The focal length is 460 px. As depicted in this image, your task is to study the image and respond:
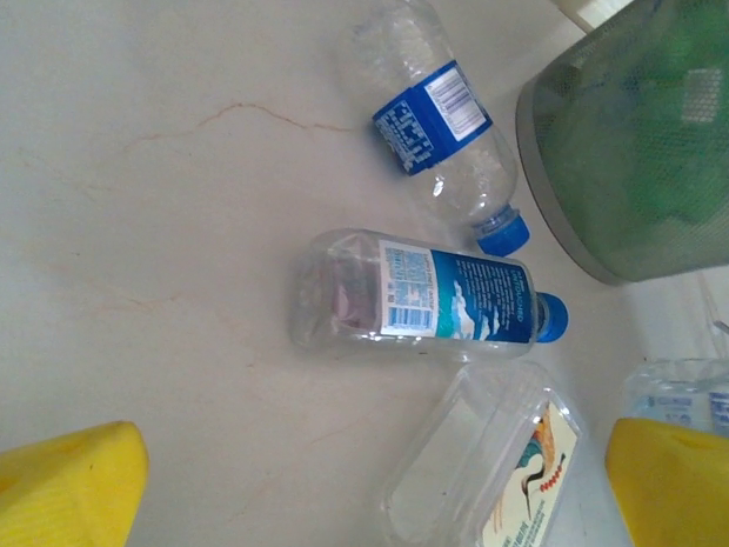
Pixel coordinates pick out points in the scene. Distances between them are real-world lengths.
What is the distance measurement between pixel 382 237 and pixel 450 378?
104mm

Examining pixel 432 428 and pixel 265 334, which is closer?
pixel 265 334

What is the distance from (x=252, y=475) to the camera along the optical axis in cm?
18.7

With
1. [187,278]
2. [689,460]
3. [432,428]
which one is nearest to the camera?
[689,460]

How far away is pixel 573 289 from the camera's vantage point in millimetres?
366

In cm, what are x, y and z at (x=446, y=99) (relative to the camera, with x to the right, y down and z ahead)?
(4.3, -9.1, 24.1)

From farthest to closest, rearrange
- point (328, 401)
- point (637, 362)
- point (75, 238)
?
point (637, 362)
point (328, 401)
point (75, 238)

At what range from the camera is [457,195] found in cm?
25.9

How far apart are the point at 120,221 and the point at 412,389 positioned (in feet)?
0.524

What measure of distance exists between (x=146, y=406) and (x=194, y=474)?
0.104 feet

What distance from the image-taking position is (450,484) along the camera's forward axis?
18.5 cm

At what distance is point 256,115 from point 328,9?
0.346 feet

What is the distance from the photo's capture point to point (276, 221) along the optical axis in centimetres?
22.6

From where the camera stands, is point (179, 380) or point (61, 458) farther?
point (179, 380)

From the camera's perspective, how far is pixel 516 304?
0.227 meters

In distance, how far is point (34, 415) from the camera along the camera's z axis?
15.2 centimetres

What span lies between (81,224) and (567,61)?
0.376m

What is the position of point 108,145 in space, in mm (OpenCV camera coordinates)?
(-105, -53, 189)

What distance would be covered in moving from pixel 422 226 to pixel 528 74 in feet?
0.779

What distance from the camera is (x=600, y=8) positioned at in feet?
1.812

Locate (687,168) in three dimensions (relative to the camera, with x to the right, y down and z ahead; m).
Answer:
(0.203, -0.066, 0.286)

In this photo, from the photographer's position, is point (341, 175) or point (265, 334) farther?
point (341, 175)

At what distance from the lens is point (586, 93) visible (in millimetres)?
339
